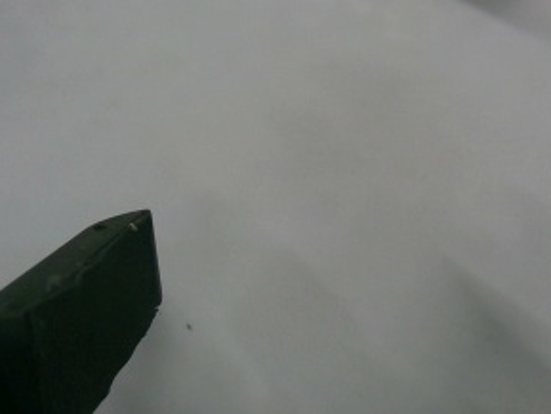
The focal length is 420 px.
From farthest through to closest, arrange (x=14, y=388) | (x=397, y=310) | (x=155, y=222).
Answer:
(x=155, y=222) → (x=397, y=310) → (x=14, y=388)

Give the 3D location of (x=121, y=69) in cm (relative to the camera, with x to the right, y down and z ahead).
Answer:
(-6.0, -5.4, 16.9)

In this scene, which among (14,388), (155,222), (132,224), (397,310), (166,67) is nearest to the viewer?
(14,388)

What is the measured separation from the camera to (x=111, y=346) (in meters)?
0.075

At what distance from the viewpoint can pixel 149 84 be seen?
0.165m

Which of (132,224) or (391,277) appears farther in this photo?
(391,277)

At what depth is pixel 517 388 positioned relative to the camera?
0.340 feet

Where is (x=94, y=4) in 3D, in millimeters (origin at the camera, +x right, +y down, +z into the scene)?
(-78, -89, 189)

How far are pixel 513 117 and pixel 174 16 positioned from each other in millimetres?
144

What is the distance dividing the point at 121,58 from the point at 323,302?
126 millimetres

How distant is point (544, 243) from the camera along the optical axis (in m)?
0.119

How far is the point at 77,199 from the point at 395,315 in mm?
108

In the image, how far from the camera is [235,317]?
4.78 inches

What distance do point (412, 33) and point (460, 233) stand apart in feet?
0.292

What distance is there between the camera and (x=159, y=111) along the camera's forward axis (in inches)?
6.22

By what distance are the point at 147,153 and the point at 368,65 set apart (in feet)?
0.291

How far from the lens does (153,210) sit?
14.0 cm

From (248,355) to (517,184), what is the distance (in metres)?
0.101

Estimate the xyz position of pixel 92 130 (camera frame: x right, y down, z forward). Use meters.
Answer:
(-0.065, -0.028, 0.157)

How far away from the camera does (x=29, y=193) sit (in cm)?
14.8

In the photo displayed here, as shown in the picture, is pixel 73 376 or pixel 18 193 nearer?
pixel 73 376

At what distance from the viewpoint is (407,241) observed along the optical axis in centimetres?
12.5
